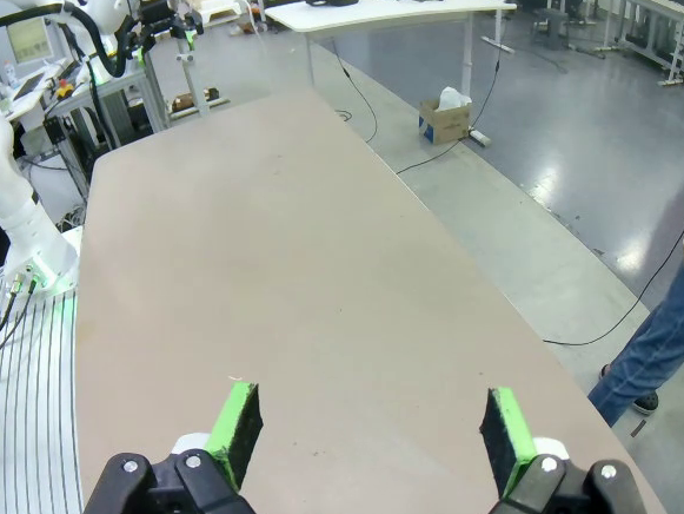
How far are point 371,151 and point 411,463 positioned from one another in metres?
0.60

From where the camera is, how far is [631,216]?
193.9cm

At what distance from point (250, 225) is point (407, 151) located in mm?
2025

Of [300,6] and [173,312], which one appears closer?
[173,312]

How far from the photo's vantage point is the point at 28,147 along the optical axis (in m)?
2.16

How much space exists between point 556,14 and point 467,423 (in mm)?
5110

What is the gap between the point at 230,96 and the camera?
3.49 metres

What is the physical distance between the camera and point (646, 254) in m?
1.75

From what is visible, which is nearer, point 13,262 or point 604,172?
point 13,262

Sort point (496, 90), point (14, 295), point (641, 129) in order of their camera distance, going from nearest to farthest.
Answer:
point (14, 295), point (641, 129), point (496, 90)

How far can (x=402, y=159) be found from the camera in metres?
2.47

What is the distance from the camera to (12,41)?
7.419 ft

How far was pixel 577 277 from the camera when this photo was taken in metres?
1.70

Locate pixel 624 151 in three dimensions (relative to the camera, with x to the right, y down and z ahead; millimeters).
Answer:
(1948, -733, 2378)

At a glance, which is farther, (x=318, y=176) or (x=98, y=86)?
(x=98, y=86)

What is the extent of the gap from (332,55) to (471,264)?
4.07 metres

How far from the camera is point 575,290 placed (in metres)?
1.65

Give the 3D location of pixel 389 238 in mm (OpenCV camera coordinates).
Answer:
(73, -28, 646)

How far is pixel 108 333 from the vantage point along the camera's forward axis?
1.850ft

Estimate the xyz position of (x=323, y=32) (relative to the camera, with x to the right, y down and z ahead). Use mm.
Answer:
(-85, -1004, 1698)

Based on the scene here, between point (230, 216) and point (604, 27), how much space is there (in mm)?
6018

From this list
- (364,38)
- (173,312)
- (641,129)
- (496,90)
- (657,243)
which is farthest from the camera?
(364,38)

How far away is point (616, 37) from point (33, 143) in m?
6.13
